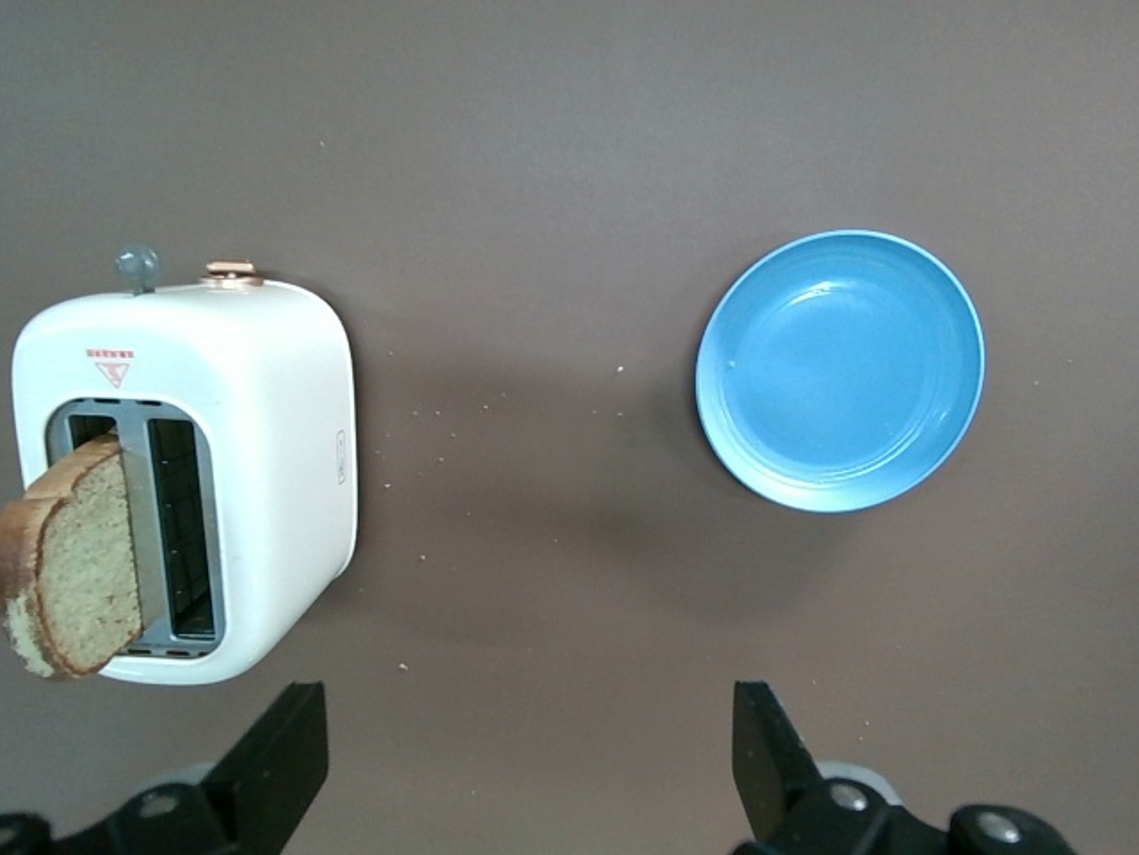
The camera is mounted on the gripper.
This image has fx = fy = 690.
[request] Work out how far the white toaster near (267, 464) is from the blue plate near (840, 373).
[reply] 38.3 centimetres
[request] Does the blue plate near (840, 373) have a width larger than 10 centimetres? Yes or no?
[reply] yes
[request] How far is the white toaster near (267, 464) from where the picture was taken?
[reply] 37.4 centimetres
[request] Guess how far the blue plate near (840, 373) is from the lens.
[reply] 49.5 centimetres
